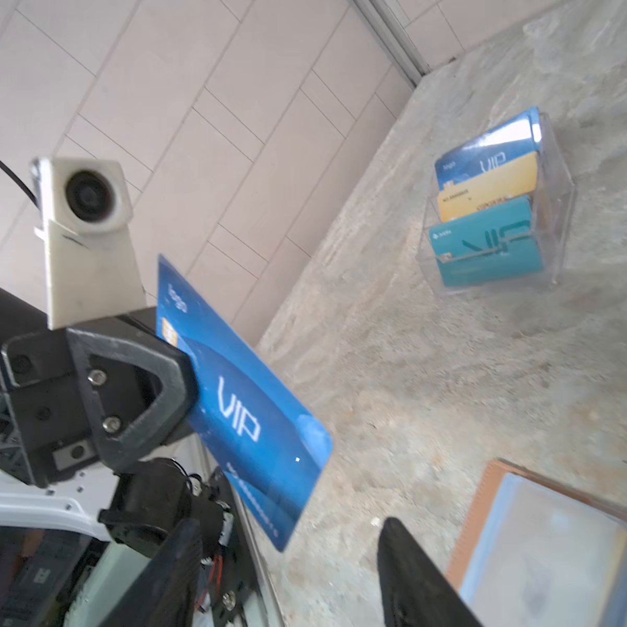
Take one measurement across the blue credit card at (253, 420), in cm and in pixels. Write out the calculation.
Actual size ≈ 8.5 cm
Edges: (158, 285), (308, 499)
Apparent size = √((308 − 158)² + (499 − 285)²) = 261 px
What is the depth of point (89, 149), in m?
0.571
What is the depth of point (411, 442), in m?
0.313
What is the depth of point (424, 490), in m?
0.285
